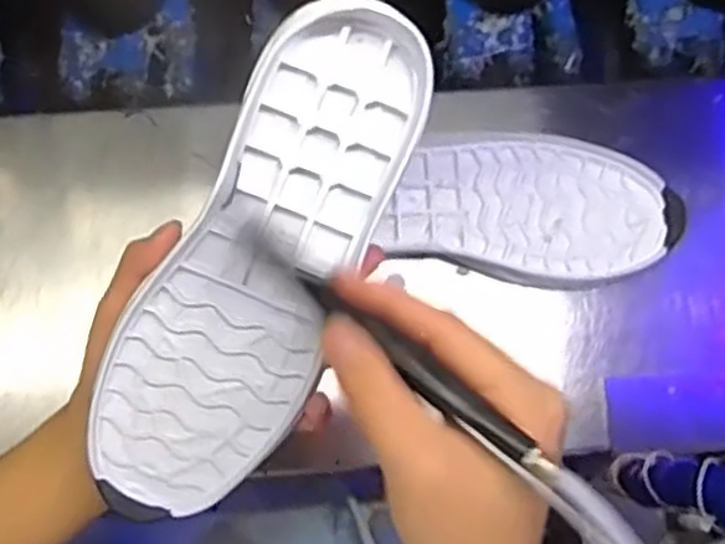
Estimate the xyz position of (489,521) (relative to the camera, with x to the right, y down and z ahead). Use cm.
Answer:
(4.1, 8.3, 27.5)

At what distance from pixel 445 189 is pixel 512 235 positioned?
0.171ft

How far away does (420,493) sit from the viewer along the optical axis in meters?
0.275

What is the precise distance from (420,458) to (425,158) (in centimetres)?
29.3

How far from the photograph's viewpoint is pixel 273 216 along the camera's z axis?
357mm

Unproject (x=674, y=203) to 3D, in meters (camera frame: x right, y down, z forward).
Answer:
(0.194, -0.044, 0.537)

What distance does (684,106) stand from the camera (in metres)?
0.576

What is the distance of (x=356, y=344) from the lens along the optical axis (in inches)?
11.35

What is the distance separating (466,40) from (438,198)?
0.145 metres

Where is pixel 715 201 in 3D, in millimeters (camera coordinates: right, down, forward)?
(233, -47, 573)

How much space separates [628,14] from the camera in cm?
64.0

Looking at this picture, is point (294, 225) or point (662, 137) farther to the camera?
point (662, 137)

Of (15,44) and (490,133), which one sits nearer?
(490,133)

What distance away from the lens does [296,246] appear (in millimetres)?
358

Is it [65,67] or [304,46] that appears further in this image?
[65,67]

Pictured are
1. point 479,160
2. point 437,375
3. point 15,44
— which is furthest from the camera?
point 15,44

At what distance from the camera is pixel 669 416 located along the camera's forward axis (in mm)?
534

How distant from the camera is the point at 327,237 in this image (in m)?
0.360

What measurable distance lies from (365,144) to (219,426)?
145 mm

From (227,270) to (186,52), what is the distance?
10.54 inches

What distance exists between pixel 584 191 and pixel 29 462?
14.96 inches

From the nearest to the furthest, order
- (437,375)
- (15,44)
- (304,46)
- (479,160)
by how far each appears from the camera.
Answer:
(437,375), (304,46), (479,160), (15,44)

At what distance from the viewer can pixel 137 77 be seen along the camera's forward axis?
0.561m
